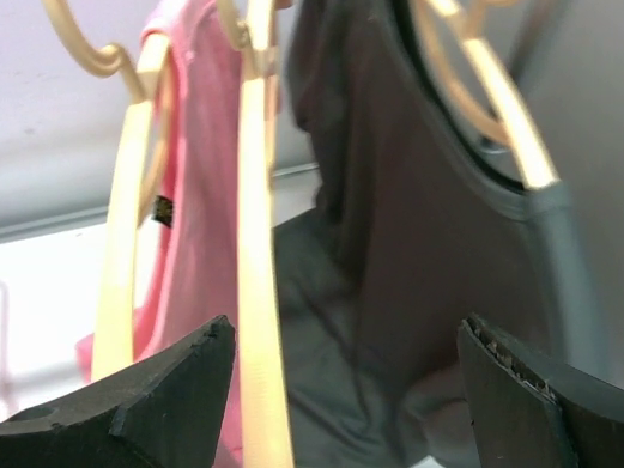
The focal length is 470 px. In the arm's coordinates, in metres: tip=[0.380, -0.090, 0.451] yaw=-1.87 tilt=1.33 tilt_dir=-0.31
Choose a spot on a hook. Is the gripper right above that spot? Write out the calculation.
Hook: pixel (111, 59)
Where the gripper would land: (338, 453)
Gap right in the image ≈ -0.089 m
Gap up in the image ≈ 0.100 m
Image right, in the arm's axes = (cos(yaw), sin(yaw)) = (cos(-1.87), sin(-1.87)) = (-0.295, -0.956)
Image up, in the arm's axes = (-sin(yaw), cos(yaw)) = (0.956, -0.295)
Move = gap right · image right + gap up · image up = -0.089 · (-0.295, -0.956) + 0.100 · (0.956, -0.295) = (0.122, 0.056) m
New position = tip + move = (0.380, -0.090) + (0.122, 0.056) = (0.502, -0.034) m
Distance to move = √(0.122² + 0.056²) = 0.134 m
Lined up (within 0.02 m)? 0.134 ≥ 0.02, so no
